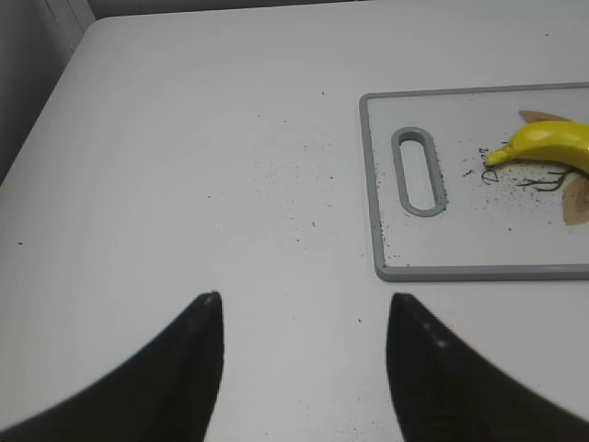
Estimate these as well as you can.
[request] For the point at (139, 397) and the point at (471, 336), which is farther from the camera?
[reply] The point at (471, 336) sits farther back.
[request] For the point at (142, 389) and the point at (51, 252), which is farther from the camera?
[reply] The point at (51, 252) sits farther back.
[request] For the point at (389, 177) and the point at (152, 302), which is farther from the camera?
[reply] The point at (389, 177) sits farther back.
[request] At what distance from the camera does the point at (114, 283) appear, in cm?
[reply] It's about 38.3 centimetres away.
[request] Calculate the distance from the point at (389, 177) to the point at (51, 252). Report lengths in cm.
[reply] Around 31.5 centimetres, point to point.
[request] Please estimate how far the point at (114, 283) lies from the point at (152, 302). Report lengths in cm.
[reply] 4.1 centimetres
